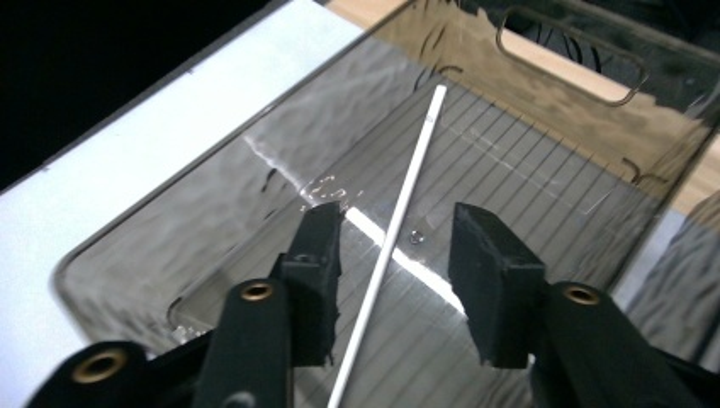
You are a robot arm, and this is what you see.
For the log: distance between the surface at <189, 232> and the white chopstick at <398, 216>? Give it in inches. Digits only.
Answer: 4.5
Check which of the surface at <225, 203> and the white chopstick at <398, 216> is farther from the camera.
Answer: white chopstick at <398, 216>
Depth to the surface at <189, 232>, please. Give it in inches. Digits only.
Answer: 7.1
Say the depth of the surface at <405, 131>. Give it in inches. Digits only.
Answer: 9.8
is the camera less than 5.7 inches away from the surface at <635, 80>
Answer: no
